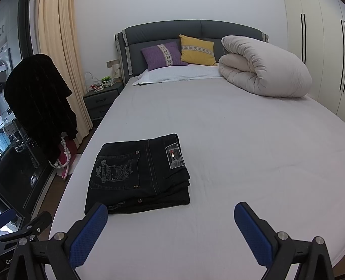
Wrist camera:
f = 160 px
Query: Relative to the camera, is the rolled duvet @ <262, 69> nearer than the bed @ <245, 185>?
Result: no
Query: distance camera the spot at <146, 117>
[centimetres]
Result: around 71.7 centimetres
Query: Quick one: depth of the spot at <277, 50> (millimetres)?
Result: around 792 millimetres
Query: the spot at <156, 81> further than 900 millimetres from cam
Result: yes
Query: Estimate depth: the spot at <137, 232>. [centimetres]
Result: around 27.6 centimetres
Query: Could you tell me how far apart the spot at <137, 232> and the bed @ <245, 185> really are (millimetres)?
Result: around 279 millimetres
